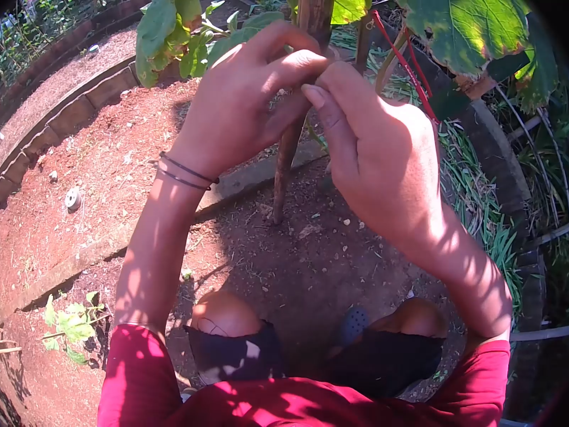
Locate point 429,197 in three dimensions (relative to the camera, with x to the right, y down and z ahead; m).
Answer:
(0.095, -0.011, 0.120)

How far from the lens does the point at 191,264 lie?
667 millimetres

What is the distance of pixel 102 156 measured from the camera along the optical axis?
2.577 ft

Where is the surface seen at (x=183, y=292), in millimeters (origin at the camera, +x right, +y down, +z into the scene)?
(-332, 262, 639)

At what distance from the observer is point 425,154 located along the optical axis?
0.353ft

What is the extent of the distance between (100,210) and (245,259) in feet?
2.248

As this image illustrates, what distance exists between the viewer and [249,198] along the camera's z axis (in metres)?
0.754

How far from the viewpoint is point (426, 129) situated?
105 mm

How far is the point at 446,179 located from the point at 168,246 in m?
1.433

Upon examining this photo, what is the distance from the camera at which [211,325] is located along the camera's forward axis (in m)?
0.270

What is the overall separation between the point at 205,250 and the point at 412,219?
0.682 m

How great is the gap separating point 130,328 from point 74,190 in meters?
0.976

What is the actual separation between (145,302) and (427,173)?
0.302 meters

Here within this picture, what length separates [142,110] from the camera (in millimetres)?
862

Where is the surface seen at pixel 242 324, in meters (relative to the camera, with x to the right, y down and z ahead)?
(-0.059, 0.161, 0.283)

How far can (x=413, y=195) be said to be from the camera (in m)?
0.116

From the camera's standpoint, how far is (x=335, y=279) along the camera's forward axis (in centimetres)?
74.2
